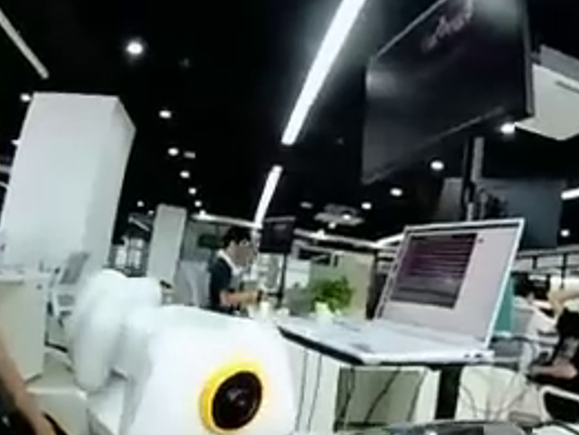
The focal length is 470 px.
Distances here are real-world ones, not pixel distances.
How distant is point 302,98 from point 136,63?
75.15 inches

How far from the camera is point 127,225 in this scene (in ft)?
21.74

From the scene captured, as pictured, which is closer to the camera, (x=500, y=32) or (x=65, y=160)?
(x=500, y=32)

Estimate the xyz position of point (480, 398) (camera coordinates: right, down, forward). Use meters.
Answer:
(0.907, 0.890, 2.033)

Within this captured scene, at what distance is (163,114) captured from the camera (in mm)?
5615

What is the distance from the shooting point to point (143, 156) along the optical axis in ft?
21.11

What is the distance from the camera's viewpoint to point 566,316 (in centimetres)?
227.0

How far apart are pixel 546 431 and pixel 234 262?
310.5 centimetres

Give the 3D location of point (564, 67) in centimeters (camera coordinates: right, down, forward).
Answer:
(169.4, -104.7, 256.5)

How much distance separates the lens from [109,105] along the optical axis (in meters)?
4.70

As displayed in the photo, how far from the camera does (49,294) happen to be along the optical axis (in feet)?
11.17

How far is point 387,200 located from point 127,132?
3269 mm

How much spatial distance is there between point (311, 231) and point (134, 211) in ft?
8.75

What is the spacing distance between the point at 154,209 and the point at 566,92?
5.67 meters

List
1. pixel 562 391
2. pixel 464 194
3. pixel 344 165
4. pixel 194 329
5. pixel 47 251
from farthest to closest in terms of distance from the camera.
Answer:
1. pixel 344 165
2. pixel 47 251
3. pixel 562 391
4. pixel 464 194
5. pixel 194 329

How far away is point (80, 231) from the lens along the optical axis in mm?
4326

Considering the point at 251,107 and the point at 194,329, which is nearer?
the point at 194,329

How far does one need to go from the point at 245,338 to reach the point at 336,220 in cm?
580.3

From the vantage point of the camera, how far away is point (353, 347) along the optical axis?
2.188 feet

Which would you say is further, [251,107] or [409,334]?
[251,107]

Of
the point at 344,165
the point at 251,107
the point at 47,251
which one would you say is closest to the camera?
the point at 47,251

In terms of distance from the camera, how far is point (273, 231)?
4.66 m

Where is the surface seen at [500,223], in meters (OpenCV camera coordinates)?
(0.371, 0.005, 0.773)
